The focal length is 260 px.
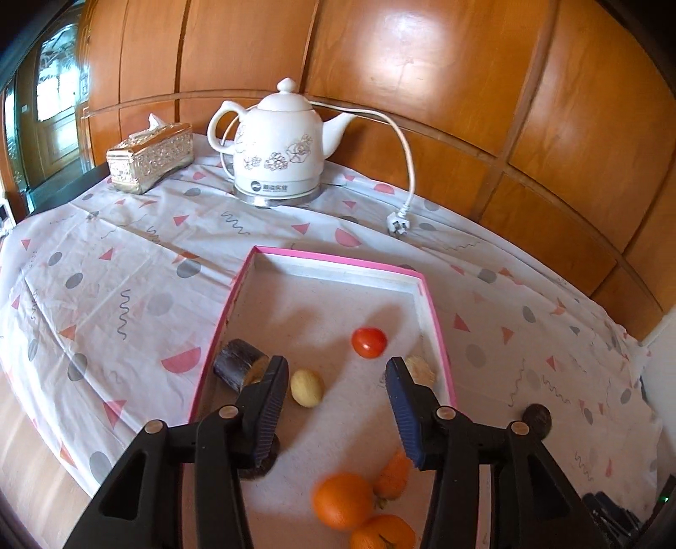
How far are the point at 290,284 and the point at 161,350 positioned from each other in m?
0.146

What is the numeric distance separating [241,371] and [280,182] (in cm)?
28.8

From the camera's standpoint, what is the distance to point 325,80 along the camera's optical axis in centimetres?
35.4

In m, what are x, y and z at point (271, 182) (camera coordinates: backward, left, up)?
(-0.350, 0.095, 0.165)

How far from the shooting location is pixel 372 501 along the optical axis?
0.118 metres

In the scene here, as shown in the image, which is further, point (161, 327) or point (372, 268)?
point (372, 268)

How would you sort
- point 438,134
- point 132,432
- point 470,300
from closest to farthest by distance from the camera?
point 132,432 < point 470,300 < point 438,134

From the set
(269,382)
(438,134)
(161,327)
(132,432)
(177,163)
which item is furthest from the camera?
(177,163)

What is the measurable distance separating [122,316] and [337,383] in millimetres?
228

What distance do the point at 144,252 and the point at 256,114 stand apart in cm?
24.7

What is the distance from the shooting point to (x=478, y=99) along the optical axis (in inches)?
11.33

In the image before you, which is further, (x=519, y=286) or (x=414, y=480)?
(x=519, y=286)

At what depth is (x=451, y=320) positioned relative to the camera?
284 millimetres

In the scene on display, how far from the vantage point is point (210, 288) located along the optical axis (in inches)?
9.83

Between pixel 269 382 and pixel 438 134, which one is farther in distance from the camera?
pixel 438 134

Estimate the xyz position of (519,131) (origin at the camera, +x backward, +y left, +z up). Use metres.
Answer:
(-0.293, -0.312, 0.277)

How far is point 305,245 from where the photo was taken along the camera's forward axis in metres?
0.316

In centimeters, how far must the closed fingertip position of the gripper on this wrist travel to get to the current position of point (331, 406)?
7.9

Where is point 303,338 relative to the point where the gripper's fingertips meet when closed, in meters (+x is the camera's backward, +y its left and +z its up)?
(-0.096, 0.029, -0.004)

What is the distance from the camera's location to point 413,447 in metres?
0.069

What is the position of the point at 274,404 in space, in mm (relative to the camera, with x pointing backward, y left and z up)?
(-88, 23, -41)

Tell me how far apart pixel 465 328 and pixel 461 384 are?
0.257 feet

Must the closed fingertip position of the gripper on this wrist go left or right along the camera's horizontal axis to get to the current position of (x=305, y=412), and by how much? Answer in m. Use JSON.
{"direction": "left", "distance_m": 0.023}

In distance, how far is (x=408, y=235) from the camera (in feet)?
1.280

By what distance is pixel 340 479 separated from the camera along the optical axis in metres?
0.126

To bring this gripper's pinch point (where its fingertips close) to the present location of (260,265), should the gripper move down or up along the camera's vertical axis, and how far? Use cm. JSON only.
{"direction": "up", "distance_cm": 6.6}

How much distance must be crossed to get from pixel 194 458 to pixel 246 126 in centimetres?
39.4
